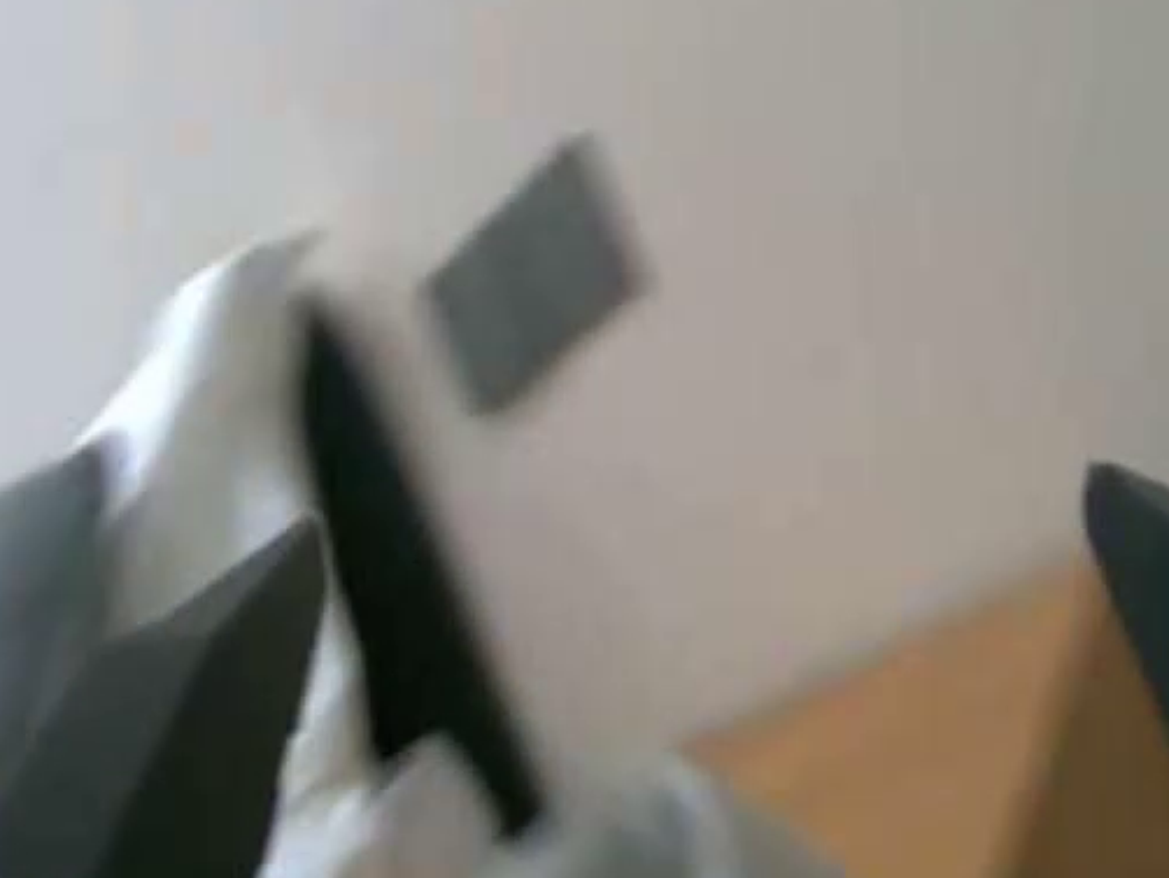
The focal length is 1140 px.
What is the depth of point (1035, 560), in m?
0.696
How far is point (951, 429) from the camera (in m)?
0.713
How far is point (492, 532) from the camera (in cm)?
91.5
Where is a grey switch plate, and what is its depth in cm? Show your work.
Position in the image: (541, 275)
Opposite edges: (451, 352), (611, 208)
Size in pixels = sqrt((611 - 451)^2 + (352 - 208)^2) = 215 px
Physical size: about 16.3 cm
Depth = focal length * physical size / size in pixels = 1140 * 16.3 / 215 = 86.4 cm
